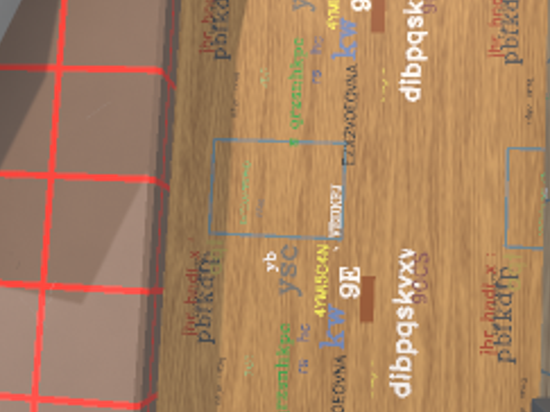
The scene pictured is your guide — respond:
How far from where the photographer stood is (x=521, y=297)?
85.6cm

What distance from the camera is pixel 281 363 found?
0.869 meters

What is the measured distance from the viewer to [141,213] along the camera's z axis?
252mm

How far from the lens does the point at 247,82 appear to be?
0.906 meters

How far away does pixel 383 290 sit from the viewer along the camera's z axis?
869mm

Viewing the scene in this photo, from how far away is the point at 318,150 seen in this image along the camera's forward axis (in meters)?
0.891

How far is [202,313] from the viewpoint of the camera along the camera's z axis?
0.882 metres

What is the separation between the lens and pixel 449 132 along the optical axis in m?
0.881
